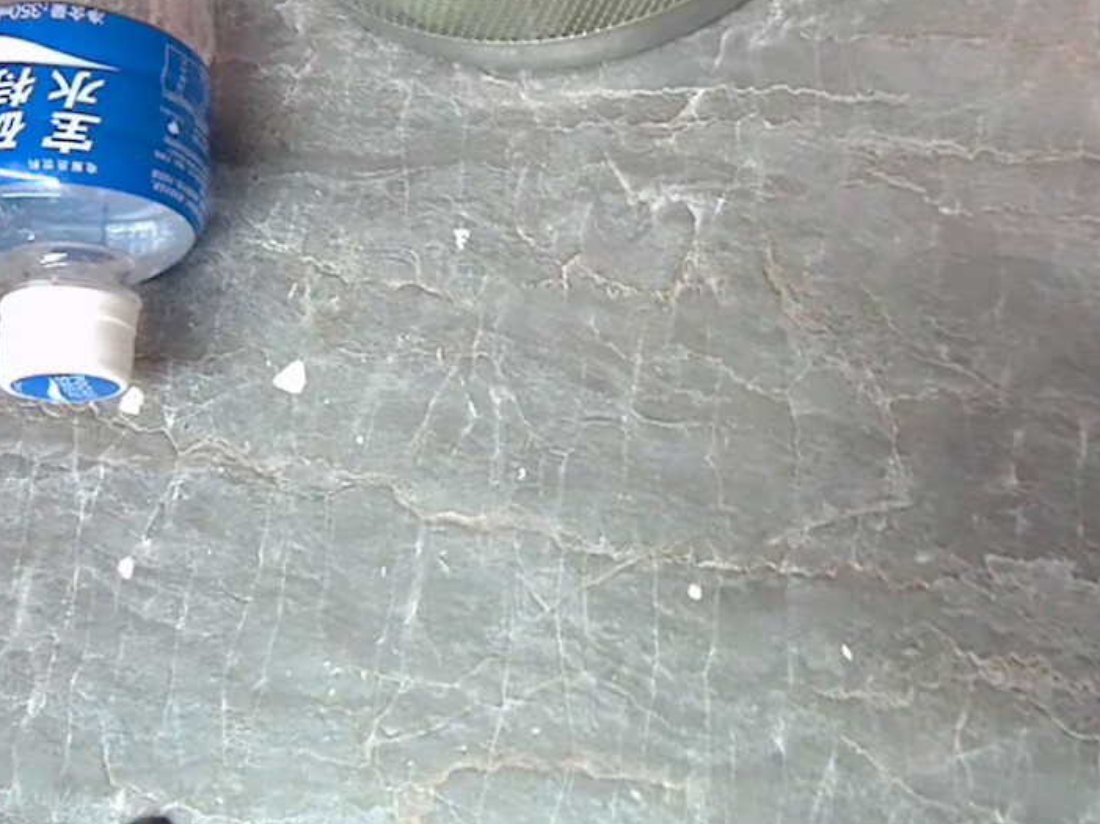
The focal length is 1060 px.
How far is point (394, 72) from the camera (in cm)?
32.4
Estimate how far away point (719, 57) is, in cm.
30.6
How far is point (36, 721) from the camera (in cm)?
27.8
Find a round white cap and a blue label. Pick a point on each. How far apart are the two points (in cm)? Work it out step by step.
Round white cap: at (65, 325), depth ≈ 26.7 cm
Blue label: at (76, 102), depth ≈ 26.6 cm
Difference across the image ≈ 5.2 cm
Depth difference = 26.7 - 26.6 = 0.1 cm
Total distance = sqrt(difference across the image^2 + depth difference^2) = sqrt(5.2^2 + 0.1^2) = 5.2 cm
